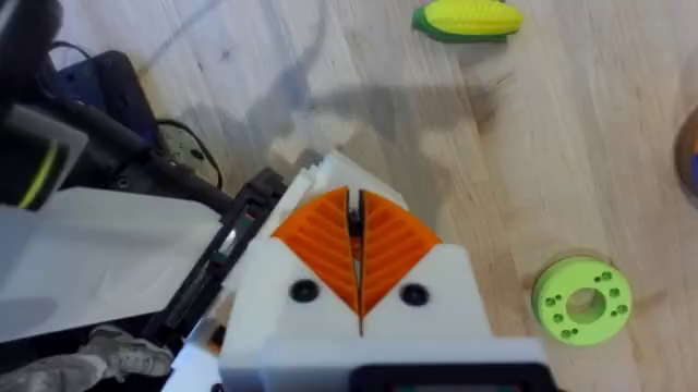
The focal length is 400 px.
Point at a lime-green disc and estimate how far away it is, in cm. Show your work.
Pixel: (580, 327)
Edge pixels: (549, 267), (615, 333)
Span in the image = √((615 − 549)² + (333 − 267)²) = 93 px
Physical span ≈ 9.0 cm
Depth = focal length × physical span ÷ span in the image = 400 × 9.0 ÷ 93 = 38.7 cm
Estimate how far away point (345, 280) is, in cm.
15.2
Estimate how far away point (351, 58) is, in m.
0.364
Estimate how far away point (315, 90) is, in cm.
37.0
